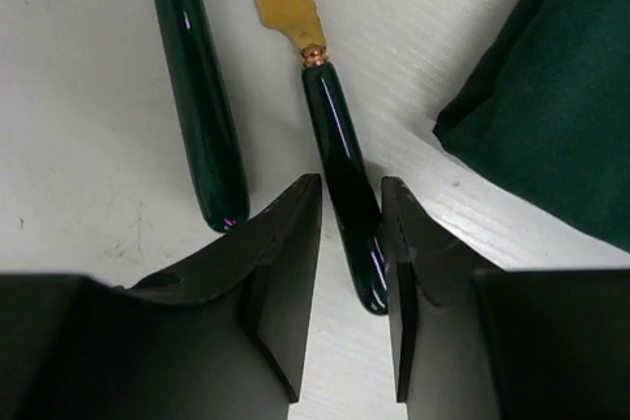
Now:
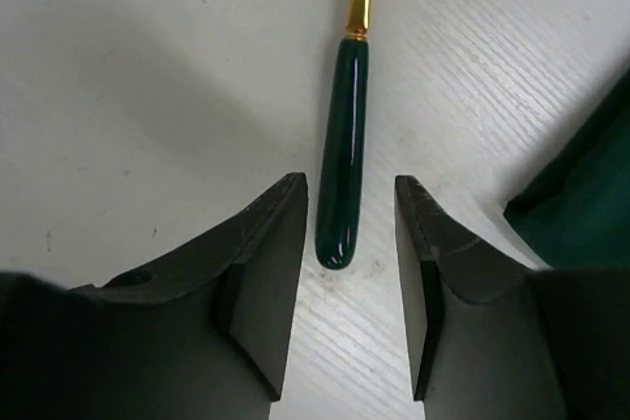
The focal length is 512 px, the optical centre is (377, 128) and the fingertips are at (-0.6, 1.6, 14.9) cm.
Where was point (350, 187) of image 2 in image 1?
[219, 122]
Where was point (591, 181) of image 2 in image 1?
[531, 71]
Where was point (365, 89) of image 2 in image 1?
[201, 4]
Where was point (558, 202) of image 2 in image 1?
[490, 108]
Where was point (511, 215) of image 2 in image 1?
[441, 132]
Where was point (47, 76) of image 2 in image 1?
out of view
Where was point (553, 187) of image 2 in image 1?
[486, 87]
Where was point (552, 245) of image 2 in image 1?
[487, 161]
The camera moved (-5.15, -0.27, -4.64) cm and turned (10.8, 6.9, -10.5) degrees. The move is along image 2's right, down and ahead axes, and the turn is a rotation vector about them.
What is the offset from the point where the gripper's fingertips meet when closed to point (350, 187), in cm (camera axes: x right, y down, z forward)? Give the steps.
Match in image 1: (219, 122)
Lens distortion: small
With the camera's turn undone = (219, 122) rotated by (-10.8, -6.9, 10.5) degrees = (142, 184)
Parallax in x = 142 − 350 = -208 px
Pixels from centre = 142 − 377 = -235 px
Depth = (focal length × move right − pixels from centre × move ahead) / parallax = (512 × (-5.15) − (-235) × (-4.64)) / (-208) = (-2636.8 − 1090.4) / (-208) = -3727.2 / (-208) = 17.9 cm
Right of the camera = (x − centre x) × depth / focal length = (350 − 377) × 17.9 / 512 = -0.9 cm
Down from the camera = (y − centre y) × depth / focal length = (187 − 128) × 17.9 / 512 = 2.1 cm
From the fingertips = (right, down, depth) − fingertips = (-0.9, 2.1, 17.9) − (-0.6, 1.6, 14.9) = (-0.3, 0.5, 3.0) cm
Between the fingers? no
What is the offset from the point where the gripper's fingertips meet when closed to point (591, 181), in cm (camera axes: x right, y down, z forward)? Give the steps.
Match in image 1: (531, 71)
Lens distortion: small
With the camera's turn undone = (531, 71) rotated by (-10.8, -6.9, 10.5) degrees = (465, 190)
Parallax in x = 465 − 591 = -126 px
Pixels from centre = 465 − 377 = 88 px
Depth = (focal length × move right − pixels from centre × move ahead) / parallax = (512 × (-5.15) − 88 × (-4.64)) / (-126) = (-2636.8 − (-408.32)) / (-126) = -2228.48 / (-126) = 17.7 cm
Right of the camera = (x − centre x) × depth / focal length = (591 − 377) × 17.7 / 512 = 7.4 cm
Down from the camera = (y − centre y) × depth / focal length = (181 − 128) × 17.7 / 512 = 1.8 cm
From the fingertips = (right, down, depth) − fingertips = (7.4, 1.8, 17.7) − (-0.6, 1.6, 14.9) = (8.0, 0.2, 2.8) cm
Between the fingers? no
